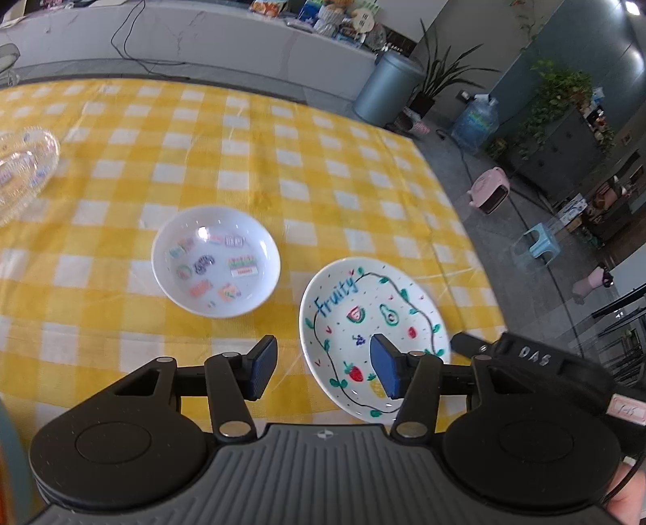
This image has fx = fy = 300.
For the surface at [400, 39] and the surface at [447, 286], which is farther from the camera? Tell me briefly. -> The surface at [400, 39], I'd say.
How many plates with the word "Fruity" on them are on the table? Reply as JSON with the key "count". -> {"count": 1}
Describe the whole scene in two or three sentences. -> A black gripper reaches over a table covered with a yellow and white checked cloth, where a small white bowl with colourful designs sits near a white plate decorated with fruit. Part of a clear patterned dish shows at the left edge. Beyond the table is a grey tiled floor with potted plants, a bin, a large water bottle and a small blue stool.
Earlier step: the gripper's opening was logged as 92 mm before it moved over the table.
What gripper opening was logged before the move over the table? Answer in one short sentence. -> The logged gripper opening was 92 mm.
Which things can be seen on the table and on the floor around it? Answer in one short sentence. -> The table holds a white bowl, a fruit-decorated plate and a clear dish, and around it are potted plants, a bin, a water bottle and a blue stool.
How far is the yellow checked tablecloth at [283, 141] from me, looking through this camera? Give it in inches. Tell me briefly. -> I'd say 12.9 inches.
